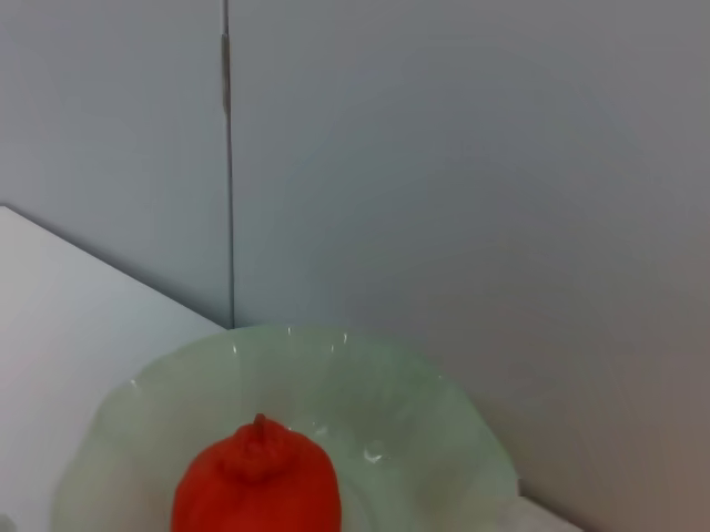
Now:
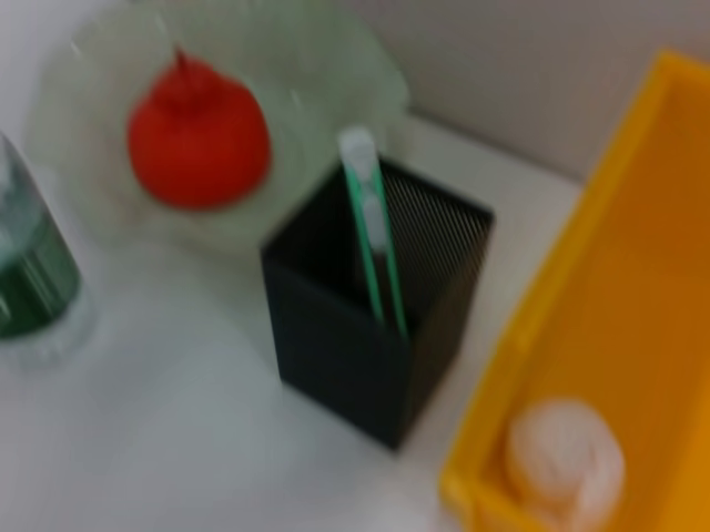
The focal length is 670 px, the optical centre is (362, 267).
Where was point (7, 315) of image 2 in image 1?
out of view
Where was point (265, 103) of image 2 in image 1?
[337, 454]
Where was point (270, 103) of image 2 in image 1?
[342, 454]
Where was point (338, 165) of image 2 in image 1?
out of view
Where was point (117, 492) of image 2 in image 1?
out of view
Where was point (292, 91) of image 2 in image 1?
[369, 443]
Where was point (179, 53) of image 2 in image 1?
[259, 417]
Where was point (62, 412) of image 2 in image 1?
out of view
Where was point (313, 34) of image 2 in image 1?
[402, 387]
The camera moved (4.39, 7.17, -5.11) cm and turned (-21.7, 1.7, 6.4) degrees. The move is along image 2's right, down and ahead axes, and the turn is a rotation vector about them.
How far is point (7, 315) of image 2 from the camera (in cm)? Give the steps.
Same point in image 1: out of view, so can't triangulate
Depth by eye ≈ 31.5 cm
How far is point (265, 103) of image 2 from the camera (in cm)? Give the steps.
Same point in image 1: (337, 454)
Lens distortion: small
With the camera's turn undone = (337, 454) rotated by (21.7, -1.7, -6.4) degrees = (324, 199)
Disparity in y = 199 - 103 = 96 px
Pixels from centre = 199 - 267 = -68 px
Depth = (focal length · move down - pixels from centre · move ahead) / disparity = (670 · 7.17 - (-68) · (-5.11)) / 96 = (4803.9 - 347.48) / 96 = 4456.42 / 96 = 46.4 cm
